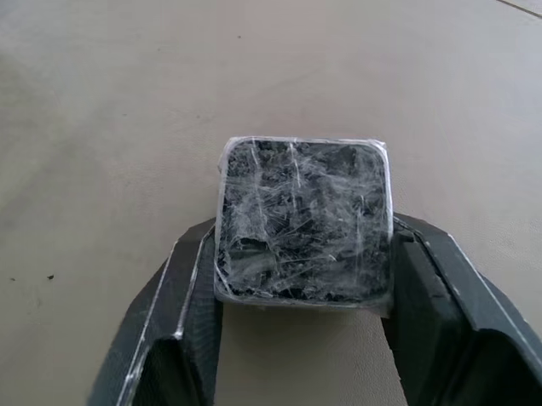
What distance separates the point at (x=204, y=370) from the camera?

6.8 cm

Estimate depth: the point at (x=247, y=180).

8.5 cm

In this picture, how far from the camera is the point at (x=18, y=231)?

10.5 cm

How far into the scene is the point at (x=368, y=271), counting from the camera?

7.5 cm

